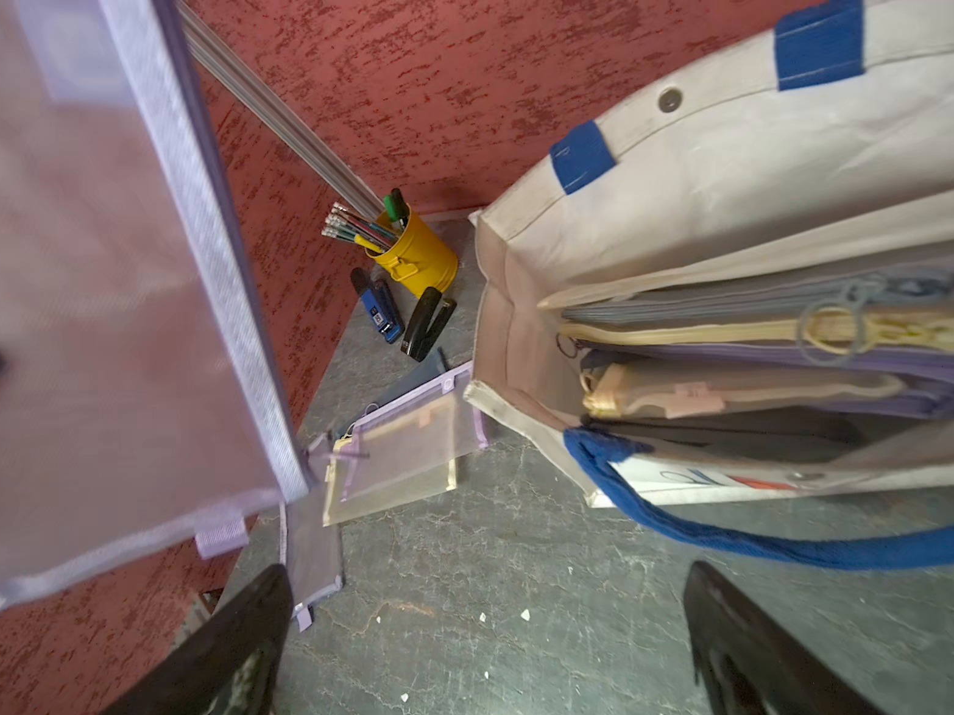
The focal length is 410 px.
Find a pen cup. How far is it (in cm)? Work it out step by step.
Location: (421, 262)
Edges: (397, 240), (445, 290)
Size in pixels = sqrt((445 - 397)**2 + (290 - 240)**2) = 69 px
True size ~ 10.5 cm
Distance = focal length * true size / size in pixels = 410 * 10.5 / 69 = 62.4 cm
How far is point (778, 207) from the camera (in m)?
0.294
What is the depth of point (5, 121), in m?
0.103
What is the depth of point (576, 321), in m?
0.312
